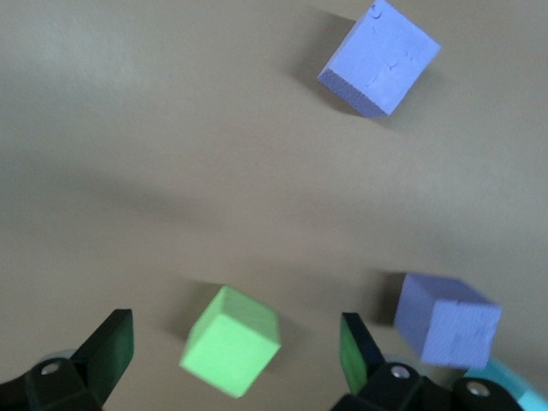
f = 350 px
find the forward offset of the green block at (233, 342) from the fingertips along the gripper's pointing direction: 12.3 cm
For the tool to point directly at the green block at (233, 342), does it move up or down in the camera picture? down
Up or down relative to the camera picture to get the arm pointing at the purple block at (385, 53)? up
